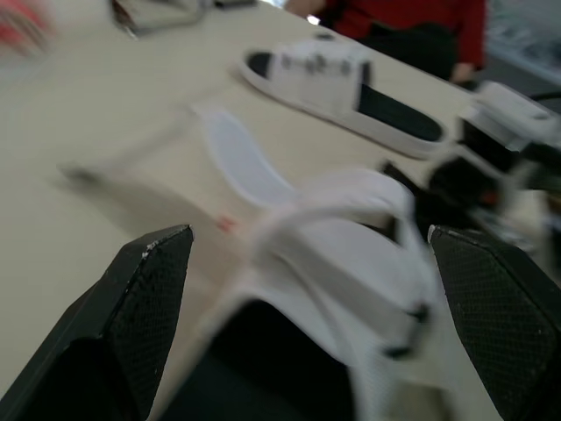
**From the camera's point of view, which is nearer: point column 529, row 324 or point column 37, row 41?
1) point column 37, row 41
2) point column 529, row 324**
2)

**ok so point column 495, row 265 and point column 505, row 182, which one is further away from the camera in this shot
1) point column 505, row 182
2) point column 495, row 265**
1)

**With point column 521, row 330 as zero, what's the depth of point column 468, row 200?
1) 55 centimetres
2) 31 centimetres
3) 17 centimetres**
3)

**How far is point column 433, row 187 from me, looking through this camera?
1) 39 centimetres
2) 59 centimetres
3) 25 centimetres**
3)

